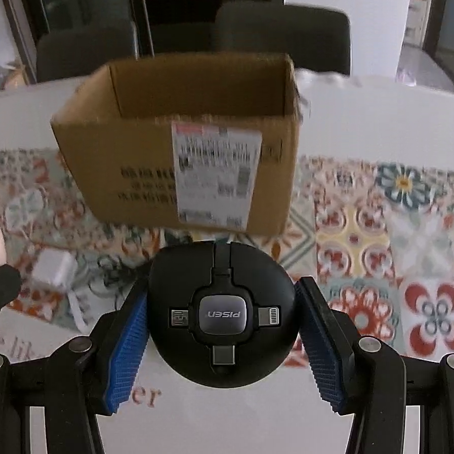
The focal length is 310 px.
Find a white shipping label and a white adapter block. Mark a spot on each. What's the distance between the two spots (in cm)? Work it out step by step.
White shipping label: at (179, 154), depth ≈ 26.3 cm
White adapter block: at (53, 269), depth ≈ 30.2 cm
Difference across the image ≈ 18.8 cm
Depth difference = 30.2 − 26.3 = 3.9 cm
Straight-line distance = √(difference across the image² + depth difference²) = √(18.8² + 3.9²) = 19.2 cm
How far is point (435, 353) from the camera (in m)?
0.238
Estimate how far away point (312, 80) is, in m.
0.604
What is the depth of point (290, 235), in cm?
35.2
